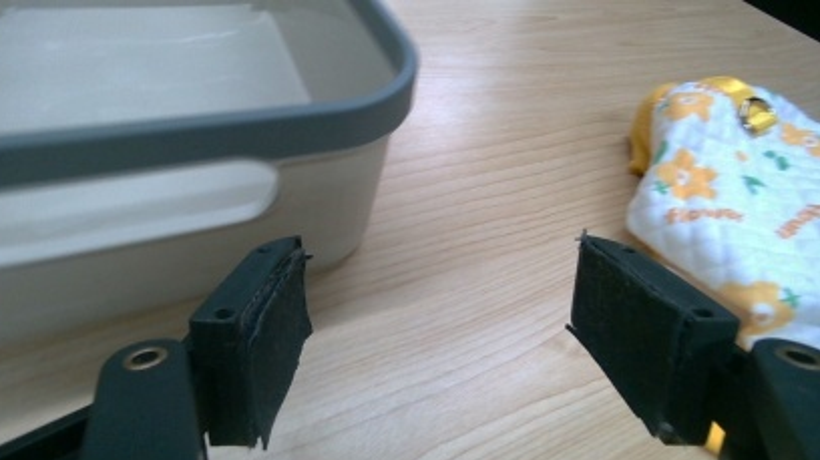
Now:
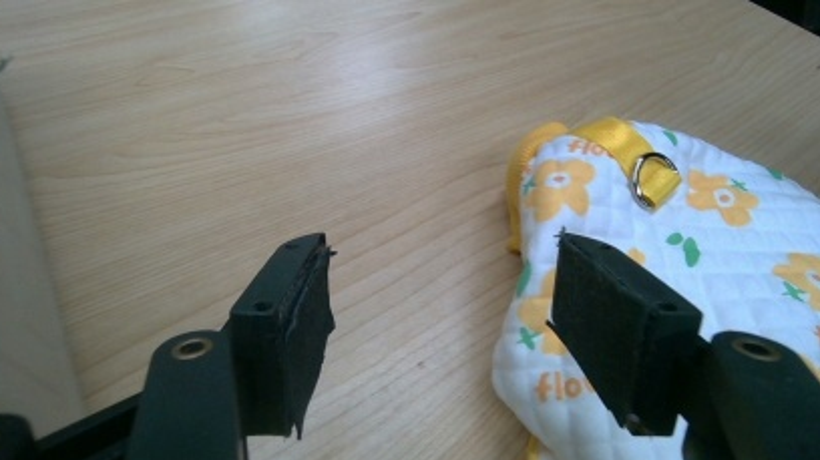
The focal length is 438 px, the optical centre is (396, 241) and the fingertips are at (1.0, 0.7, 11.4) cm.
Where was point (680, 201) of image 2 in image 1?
[775, 137]
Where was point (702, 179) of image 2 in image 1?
[793, 130]
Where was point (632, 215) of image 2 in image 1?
[738, 135]
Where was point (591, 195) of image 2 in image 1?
[711, 113]
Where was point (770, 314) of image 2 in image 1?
out of view
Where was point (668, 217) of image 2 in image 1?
[764, 143]
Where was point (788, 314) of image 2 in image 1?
out of view
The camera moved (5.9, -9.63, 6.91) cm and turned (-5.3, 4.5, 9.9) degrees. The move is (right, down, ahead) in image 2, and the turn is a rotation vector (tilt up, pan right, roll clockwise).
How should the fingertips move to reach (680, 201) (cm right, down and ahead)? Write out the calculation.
In image 1: (775, 137)
Lens distortion: small
Corrected for the turn = (775, 137) rotated by (5.3, -4.5, -9.9) degrees = (704, 41)
Disparity in y = 41 - 201 = -160 px
Pixels from centre = 41 - 241 = -200 px
Depth = (focal length * move down - pixels from centre * move ahead) / disparity = (438 * (-9.63) - (-200) * 6.91) / (-160) = (-4217.94 - (-1382)) / (-160) = -2835.94 / (-160) = 17.7 cm
Right of the camera ~ 11.6 cm
Down from the camera ~ -1.6 cm
Offset = (right, down, depth) - fingertips = (11.6, -1.6, 17.7) - (1.0, 0.7, 11.4) = (10.6, -2.3, 6.3) cm
Would the fingertips close on that exact spot? no
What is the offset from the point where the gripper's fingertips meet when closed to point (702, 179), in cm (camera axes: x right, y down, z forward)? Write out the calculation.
In image 1: (793, 130)
Lens distortion: small
Corrected for the turn = (793, 130) rotated by (5.3, -4.5, -9.9) degrees = (720, 32)
Disparity in y = 32 - 179 = -147 px
Pixels from centre = 32 - 241 = -209 px
Depth = (focal length * move down - pixels from centre * move ahead) / disparity = (438 * (-9.63) - (-209) * 6.91) / (-147) = (-4217.94 - (-1444.19)) / (-147) = -2773.75 / (-147) = 18.9 cm
Right of the camera ~ 13.4 cm
Down from the camera ~ -2.7 cm
Offset = (right, down, depth) - fingertips = (13.4, -2.7, 18.9) - (1.0, 0.7, 11.4) = (12.4, -3.4, 7.5) cm
Would the fingertips close on that exact spot? no
